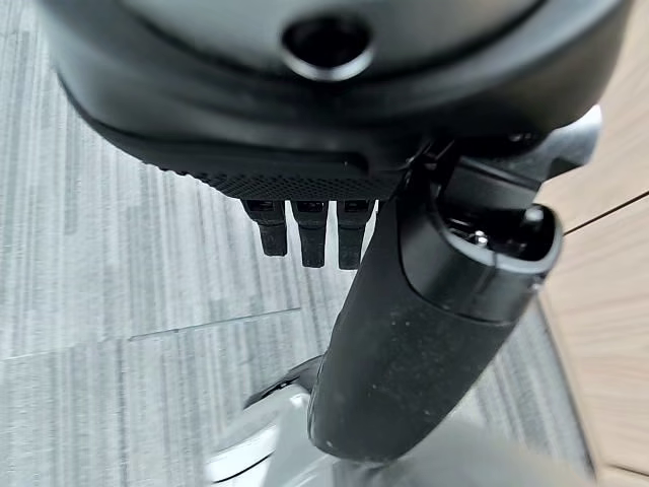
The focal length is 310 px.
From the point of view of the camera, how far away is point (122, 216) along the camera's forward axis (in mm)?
645

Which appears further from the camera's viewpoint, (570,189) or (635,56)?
(570,189)

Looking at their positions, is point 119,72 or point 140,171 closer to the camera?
point 119,72

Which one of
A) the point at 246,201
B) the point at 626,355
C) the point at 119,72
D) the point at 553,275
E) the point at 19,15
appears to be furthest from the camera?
the point at 19,15

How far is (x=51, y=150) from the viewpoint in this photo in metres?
0.668

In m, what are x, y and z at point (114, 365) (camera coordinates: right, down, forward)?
(-0.418, 0.207, 0.571)

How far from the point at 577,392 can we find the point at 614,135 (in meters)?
0.486

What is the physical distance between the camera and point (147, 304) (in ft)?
1.982

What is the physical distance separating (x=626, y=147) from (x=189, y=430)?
870 mm

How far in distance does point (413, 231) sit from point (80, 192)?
821mm

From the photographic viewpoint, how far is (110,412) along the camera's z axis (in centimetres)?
55.2

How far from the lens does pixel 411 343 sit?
74 millimetres

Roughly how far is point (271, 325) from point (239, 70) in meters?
0.609

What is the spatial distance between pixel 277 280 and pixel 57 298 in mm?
420

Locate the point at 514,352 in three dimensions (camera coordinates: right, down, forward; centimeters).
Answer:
(34.9, 19.3, 60.7)

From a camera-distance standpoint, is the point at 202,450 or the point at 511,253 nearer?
the point at 511,253

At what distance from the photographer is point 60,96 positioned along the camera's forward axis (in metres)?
0.701

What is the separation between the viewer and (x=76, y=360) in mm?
567

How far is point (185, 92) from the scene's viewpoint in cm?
4.9

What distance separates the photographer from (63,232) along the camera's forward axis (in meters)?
0.625

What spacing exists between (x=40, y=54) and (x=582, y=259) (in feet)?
4.251

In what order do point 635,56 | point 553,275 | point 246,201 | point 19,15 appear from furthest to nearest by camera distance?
point 19,15 → point 553,275 → point 635,56 → point 246,201

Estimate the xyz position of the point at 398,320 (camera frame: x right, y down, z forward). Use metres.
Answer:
(0.014, 0.016, 0.074)
